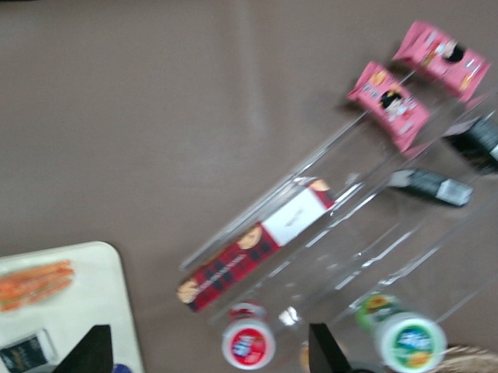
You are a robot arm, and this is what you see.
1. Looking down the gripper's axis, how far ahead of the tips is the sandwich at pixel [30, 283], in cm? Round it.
~33 cm
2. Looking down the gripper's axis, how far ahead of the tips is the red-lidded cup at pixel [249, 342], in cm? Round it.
~21 cm
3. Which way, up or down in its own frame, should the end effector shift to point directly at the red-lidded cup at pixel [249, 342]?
Down
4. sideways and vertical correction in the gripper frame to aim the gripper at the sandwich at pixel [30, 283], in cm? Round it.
Left by 29 cm and down by 10 cm
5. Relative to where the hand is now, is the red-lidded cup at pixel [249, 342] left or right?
Right
